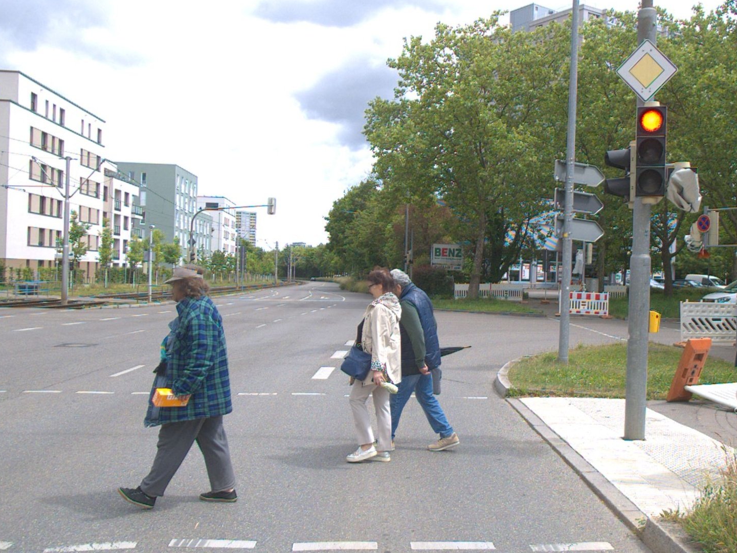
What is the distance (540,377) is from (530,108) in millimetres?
34864

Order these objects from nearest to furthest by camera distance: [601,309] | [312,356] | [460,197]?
[312,356], [601,309], [460,197]

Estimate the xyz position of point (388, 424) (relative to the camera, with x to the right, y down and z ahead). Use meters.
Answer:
(0.17, 1.20, 7.03)

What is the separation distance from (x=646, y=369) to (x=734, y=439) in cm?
950

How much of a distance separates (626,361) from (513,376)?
12.3 ft

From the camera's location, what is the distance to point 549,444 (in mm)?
7726

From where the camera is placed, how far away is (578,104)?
13886mm

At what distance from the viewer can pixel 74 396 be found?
10708 millimetres

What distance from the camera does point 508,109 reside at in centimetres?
5019

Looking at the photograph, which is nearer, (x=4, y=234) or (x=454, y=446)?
(x=454, y=446)

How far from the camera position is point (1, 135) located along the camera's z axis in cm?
7180

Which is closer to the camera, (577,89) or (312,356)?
(577,89)

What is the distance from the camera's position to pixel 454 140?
42.4m

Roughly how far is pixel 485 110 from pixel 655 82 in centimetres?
3297

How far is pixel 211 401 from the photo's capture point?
5.50 m

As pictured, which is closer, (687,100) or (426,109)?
(687,100)

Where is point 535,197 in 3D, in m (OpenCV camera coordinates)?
(9.20, -4.13, 45.06)

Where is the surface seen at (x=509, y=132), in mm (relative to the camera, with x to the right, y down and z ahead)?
(7537, -7320, 43739)

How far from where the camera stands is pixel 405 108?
43964 mm

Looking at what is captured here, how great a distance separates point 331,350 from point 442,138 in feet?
90.8

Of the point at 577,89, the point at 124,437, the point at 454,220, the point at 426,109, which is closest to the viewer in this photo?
the point at 124,437

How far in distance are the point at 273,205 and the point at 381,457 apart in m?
46.9

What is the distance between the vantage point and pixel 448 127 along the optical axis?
41717 mm
